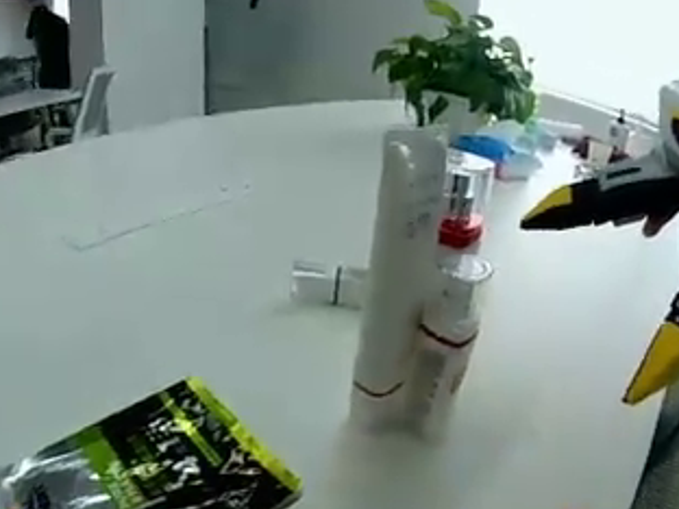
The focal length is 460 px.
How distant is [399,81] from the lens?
108.1 centimetres

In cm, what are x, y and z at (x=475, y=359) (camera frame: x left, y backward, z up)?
(-11.4, -36.4, -8.4)

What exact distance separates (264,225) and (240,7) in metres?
3.453

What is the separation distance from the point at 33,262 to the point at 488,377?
19.21 inches

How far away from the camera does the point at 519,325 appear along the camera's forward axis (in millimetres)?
418

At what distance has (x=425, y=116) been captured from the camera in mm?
1038

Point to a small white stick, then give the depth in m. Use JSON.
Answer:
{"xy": [327, 283], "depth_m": 0.410}

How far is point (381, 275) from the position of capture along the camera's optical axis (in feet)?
0.774

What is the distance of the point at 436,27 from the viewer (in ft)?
8.211

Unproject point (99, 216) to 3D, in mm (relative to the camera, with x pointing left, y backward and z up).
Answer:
(322, -565, 60)

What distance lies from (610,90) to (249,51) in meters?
2.622

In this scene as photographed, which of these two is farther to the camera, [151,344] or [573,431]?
[151,344]

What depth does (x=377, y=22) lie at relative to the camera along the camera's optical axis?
271.4 centimetres

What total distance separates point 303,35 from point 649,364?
10.939 ft

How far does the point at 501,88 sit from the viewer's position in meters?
0.988

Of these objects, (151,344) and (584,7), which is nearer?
(151,344)

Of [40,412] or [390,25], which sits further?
[390,25]

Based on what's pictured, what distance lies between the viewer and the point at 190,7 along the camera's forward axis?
268.5cm
